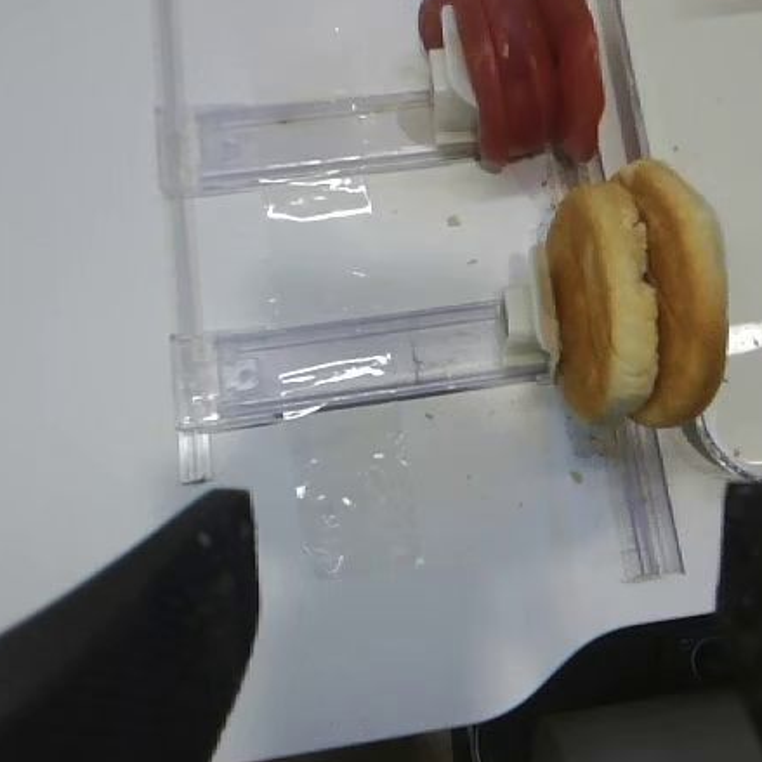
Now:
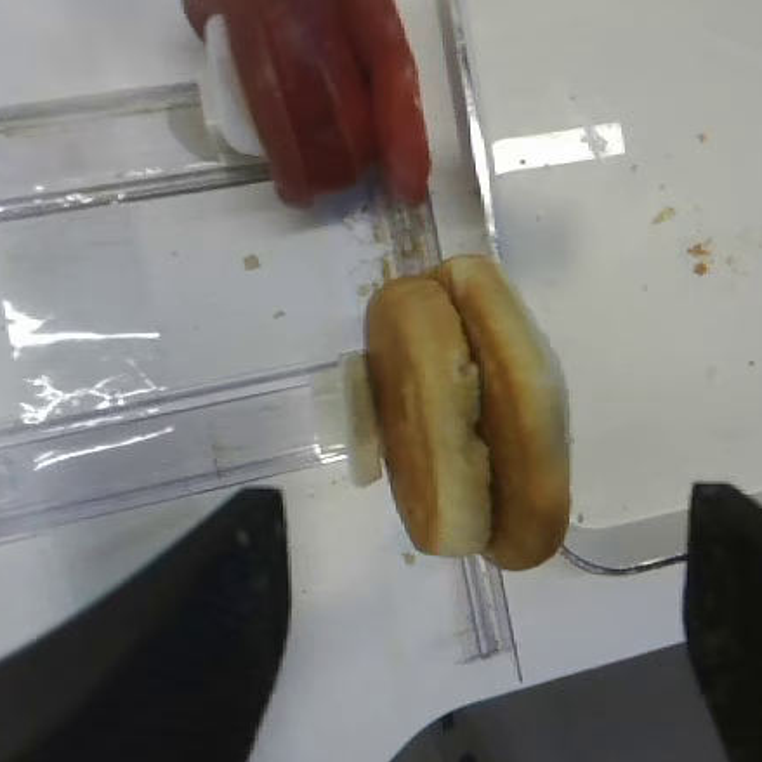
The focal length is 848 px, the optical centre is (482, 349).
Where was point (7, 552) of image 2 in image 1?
[246, 435]
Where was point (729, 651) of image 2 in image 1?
on the gripper
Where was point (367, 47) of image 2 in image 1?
[560, 24]
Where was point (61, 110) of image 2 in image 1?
[324, 109]
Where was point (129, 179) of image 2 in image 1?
[367, 157]
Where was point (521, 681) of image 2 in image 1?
[687, 609]
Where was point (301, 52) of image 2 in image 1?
[511, 27]
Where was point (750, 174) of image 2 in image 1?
out of view
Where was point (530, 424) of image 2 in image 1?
[691, 250]
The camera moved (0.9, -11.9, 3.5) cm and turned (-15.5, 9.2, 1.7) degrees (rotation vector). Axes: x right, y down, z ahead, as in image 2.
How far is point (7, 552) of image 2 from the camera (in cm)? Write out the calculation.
Match in image 1: (246, 435)
Lens distortion: small
Corrected for the turn = (246, 435) rotated by (15.5, -9.2, -1.7) degrees = (87, 211)
Parallax in y = 211 - 552 = -341 px
Pixels from centre = 211 - 349 = -138 px
Depth = (focal length * move down - pixels from centre * move ahead) / parallax = (848 * (-11.9) - (-138) * 3.5) / (-341) = (-10091.2 - (-483)) / (-341) = -9608.2 / (-341) = 28.2 cm
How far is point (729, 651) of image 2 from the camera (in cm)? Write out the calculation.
Match in image 1: it moves with the camera, so can't triangulate
Estimated depth ≈ 10.3 cm
